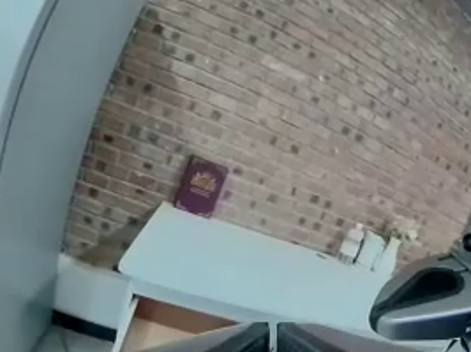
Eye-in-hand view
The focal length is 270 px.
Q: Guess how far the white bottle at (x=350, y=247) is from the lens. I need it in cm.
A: 121.0 centimetres
